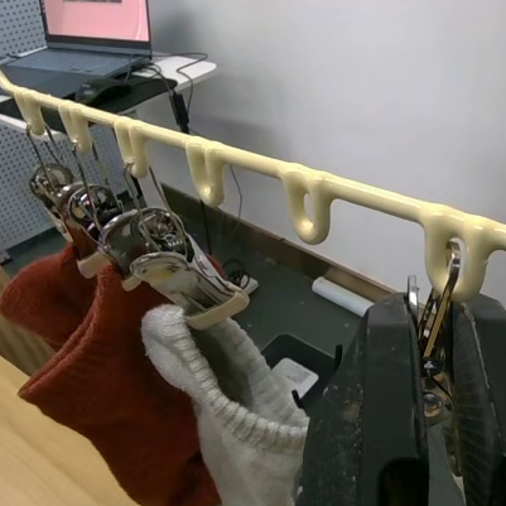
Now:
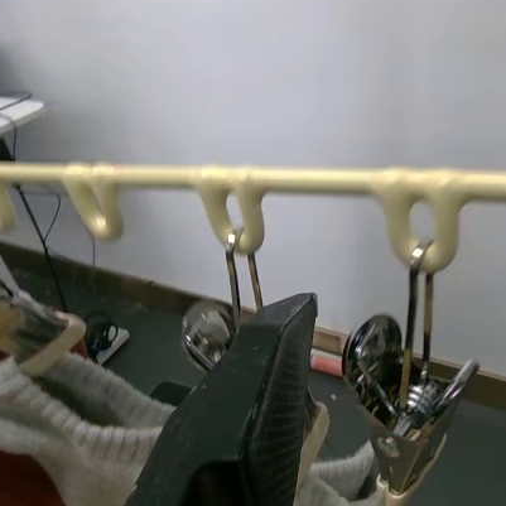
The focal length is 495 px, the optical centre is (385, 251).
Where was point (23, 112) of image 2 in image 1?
[199, 72]
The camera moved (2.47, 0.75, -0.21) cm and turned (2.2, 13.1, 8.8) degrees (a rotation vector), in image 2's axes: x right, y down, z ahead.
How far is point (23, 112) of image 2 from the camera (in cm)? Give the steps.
Same point in image 1: (199, 72)
Lens distortion: too large to triangulate
Depth ≈ 89.0 cm
